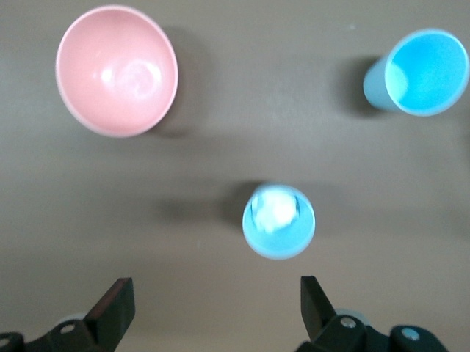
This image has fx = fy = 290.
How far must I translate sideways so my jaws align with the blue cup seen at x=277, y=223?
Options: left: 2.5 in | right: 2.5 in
right: 2.5 in
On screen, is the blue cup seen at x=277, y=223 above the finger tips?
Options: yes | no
yes
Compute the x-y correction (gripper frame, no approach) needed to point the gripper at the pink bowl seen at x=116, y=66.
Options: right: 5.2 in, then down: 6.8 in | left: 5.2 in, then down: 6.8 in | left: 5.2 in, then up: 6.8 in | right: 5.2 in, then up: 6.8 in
left: 5.2 in, then up: 6.8 in
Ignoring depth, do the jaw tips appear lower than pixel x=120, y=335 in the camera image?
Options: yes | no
no
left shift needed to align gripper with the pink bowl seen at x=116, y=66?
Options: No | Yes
Yes
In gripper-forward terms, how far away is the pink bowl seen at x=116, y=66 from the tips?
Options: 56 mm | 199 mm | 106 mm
199 mm
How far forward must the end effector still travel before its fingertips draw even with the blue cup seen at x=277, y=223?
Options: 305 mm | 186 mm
186 mm
